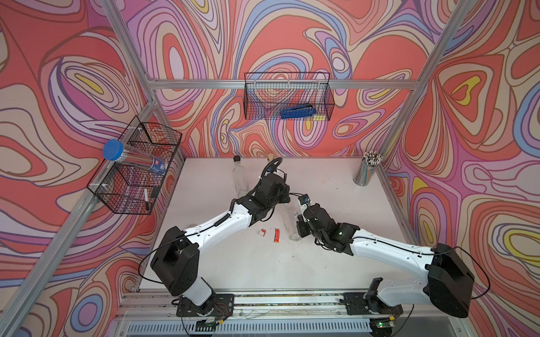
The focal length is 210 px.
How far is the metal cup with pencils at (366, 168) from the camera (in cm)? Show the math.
Edges: (357, 184), (375, 151)
True span ≈ 19.6 cm
Span in pixels = √((375 - 357)² + (184 - 151)²) = 38 px
Depth = focal length · true span / span in pixels = 210 · 19.6 / 38 = 108.3 cm
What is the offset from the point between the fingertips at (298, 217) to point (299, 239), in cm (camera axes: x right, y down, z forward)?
0.8, 10.3, 4.5
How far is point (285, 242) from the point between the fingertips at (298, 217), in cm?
14.8
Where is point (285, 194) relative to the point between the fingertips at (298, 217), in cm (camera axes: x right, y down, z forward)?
-6.1, -10.1, -9.7
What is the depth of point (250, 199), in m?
0.620
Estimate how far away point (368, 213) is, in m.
0.998
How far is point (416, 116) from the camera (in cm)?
96.6
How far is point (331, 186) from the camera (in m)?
1.120
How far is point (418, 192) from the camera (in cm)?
94.5
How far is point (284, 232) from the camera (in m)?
0.929
